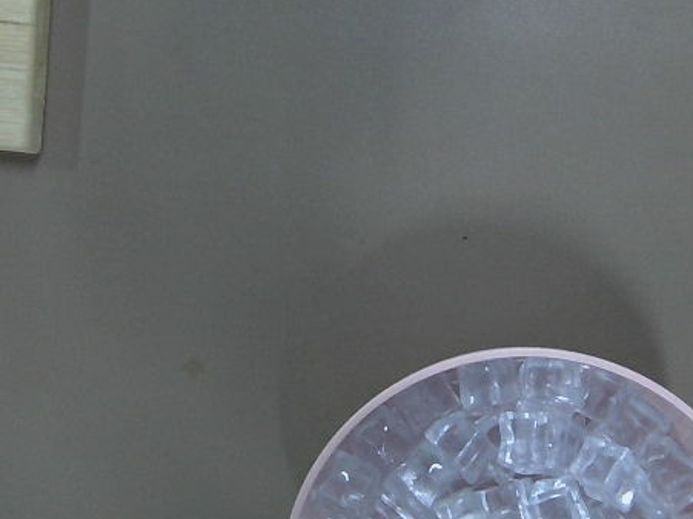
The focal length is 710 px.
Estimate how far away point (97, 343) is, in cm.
38.6
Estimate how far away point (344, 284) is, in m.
0.378
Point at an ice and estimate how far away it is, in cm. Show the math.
Location: (606, 470)
Endpoints: (594, 498), (622, 447)
Size in pixels = sqrt((622 - 594)^2 + (498 - 447)^2) = 58 px
Real size ≈ 2.6 cm
Distance = focal length * real size / size in pixels = 710 * 2.6 / 58 = 31.8 cm
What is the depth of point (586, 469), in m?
0.310
